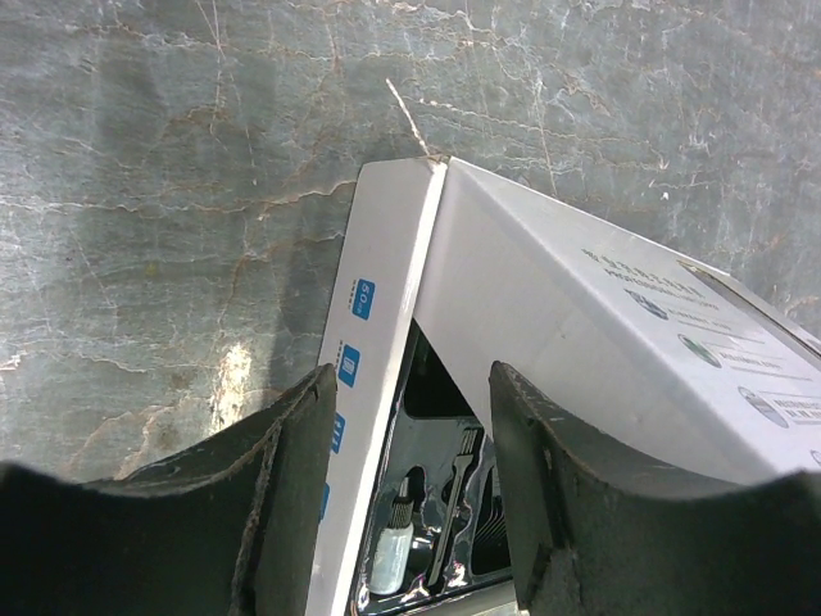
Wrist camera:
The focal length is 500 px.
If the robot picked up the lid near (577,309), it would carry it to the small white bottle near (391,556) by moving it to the left in the frame.
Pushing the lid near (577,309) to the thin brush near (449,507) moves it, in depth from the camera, farther
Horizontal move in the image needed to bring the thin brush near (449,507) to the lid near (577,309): right.
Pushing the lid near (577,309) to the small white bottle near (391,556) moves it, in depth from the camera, farther
